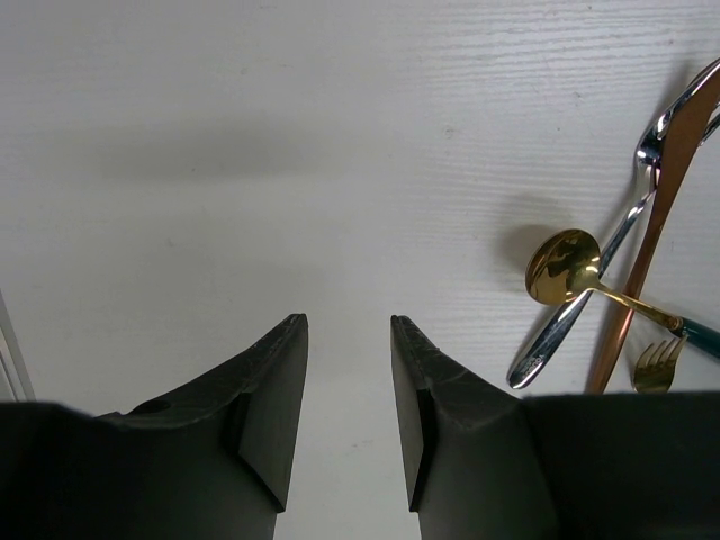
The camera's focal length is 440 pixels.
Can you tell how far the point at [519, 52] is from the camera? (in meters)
0.197 meters
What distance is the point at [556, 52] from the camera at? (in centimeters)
19.7 centimeters
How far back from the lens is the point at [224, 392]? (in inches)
3.3 inches
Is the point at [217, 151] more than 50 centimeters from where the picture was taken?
No
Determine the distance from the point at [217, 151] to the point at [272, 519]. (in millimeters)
172 millimeters
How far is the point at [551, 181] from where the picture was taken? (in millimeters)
217 millimeters
